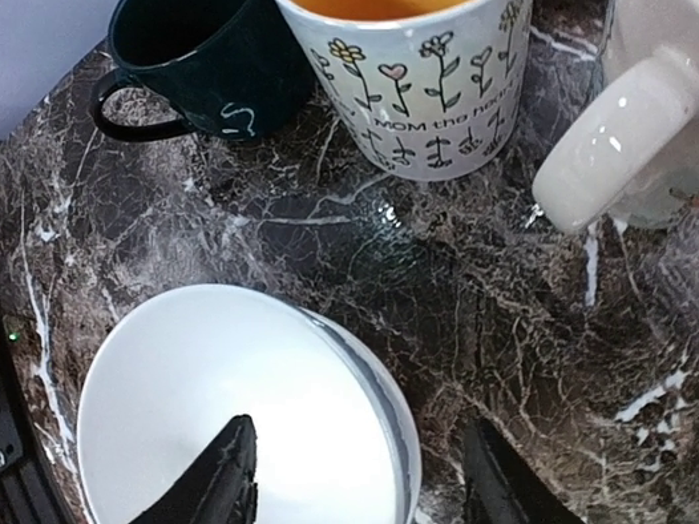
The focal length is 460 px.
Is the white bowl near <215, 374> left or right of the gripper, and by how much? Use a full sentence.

The lateral offset of the white bowl near <215, 374> from the gripper fingertips is 5 cm left.

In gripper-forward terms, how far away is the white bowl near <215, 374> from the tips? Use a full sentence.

Along where the gripper points, the separation between its tips and the white bowl near <215, 374> is 5 cm.

